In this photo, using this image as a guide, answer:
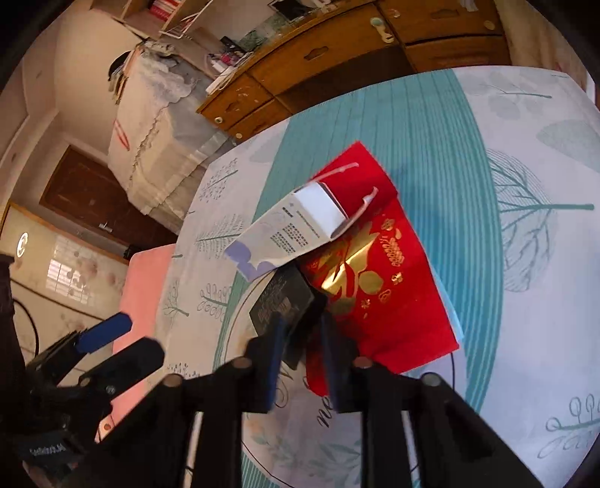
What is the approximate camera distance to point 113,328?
0.451ft

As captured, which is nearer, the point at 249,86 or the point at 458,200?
the point at 458,200

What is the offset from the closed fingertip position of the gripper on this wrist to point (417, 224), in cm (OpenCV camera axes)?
(7.2, -5.8, 0.1)

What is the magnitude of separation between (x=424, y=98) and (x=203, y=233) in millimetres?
334

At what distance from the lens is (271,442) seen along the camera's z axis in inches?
5.32

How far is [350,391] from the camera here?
6.8 cm

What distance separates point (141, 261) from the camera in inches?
46.01

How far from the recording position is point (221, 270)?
253mm

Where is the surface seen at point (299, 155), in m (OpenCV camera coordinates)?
(-0.001, -0.113, 0.234)

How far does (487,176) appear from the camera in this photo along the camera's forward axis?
0.342 ft

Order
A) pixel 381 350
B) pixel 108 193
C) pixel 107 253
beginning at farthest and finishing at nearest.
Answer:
pixel 108 193 > pixel 107 253 > pixel 381 350

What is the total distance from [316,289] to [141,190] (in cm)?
189.4

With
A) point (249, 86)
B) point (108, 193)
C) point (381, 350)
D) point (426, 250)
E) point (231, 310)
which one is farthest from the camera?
point (108, 193)

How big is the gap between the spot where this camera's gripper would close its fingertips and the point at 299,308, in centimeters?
1.0

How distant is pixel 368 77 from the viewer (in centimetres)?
52.8

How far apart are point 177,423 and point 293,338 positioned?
82 mm

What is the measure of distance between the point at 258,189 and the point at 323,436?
0.254 metres

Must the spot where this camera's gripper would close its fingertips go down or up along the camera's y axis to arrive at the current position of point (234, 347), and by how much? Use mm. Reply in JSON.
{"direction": "down", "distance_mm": 47}

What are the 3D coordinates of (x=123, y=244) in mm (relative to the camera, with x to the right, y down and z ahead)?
(-2375, -191, 2410)

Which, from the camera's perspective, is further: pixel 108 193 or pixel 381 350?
pixel 108 193

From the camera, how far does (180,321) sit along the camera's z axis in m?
0.283

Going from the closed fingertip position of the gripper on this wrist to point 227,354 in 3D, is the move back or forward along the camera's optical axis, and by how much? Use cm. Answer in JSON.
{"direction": "forward", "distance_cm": 6.9}

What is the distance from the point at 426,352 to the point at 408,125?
175mm

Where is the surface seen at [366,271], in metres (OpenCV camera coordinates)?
(0.033, 0.006, 0.113)

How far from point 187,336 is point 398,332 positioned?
0.260 m

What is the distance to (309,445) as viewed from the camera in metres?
0.118

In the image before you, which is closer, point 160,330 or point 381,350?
point 381,350
